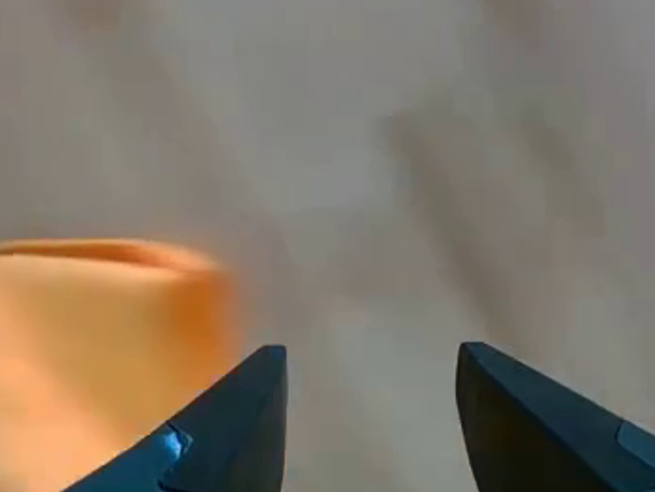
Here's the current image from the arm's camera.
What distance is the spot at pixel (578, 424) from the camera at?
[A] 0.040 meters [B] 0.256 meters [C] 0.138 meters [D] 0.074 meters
[D] 0.074 meters
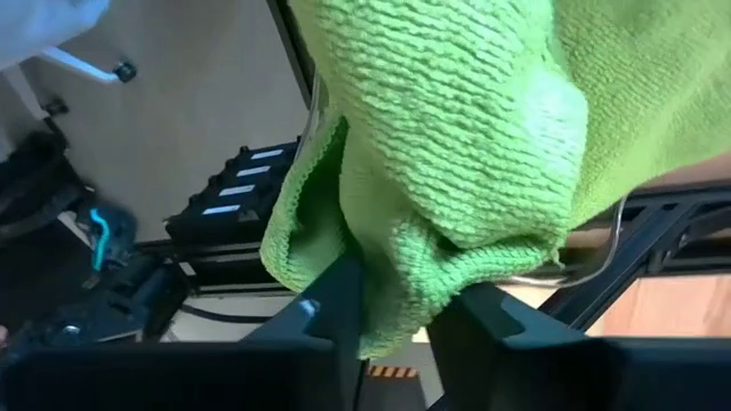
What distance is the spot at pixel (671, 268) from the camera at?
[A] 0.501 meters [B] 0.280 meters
[B] 0.280 meters
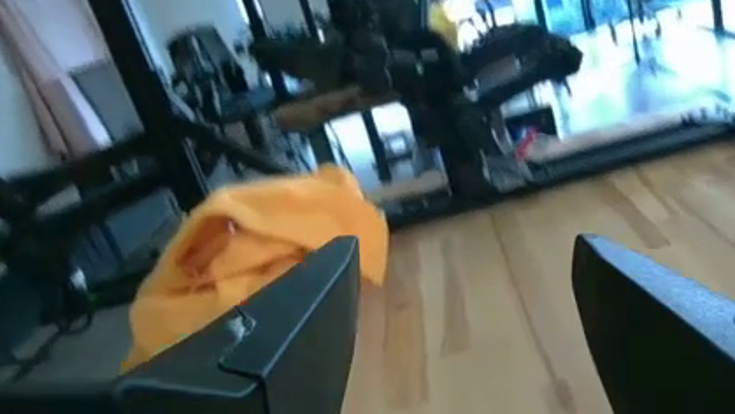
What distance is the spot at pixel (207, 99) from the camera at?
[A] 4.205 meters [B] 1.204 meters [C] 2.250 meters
[C] 2.250 meters
